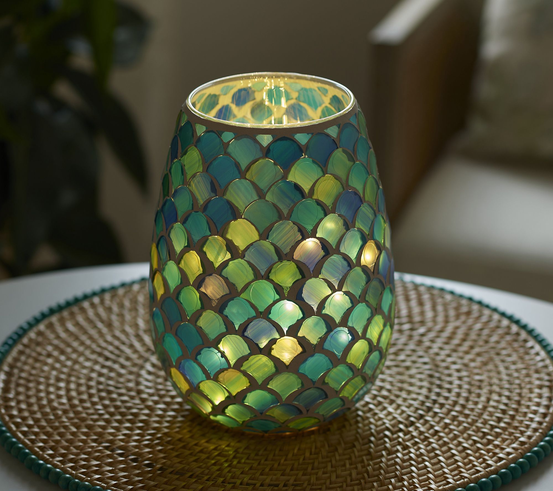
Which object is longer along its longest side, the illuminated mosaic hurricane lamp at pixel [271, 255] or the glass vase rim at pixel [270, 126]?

The illuminated mosaic hurricane lamp.

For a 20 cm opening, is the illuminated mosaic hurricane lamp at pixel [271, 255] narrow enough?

Yes.

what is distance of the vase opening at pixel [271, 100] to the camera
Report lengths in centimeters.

66.8 cm.

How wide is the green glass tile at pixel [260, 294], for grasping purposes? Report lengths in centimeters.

1.8 cm.

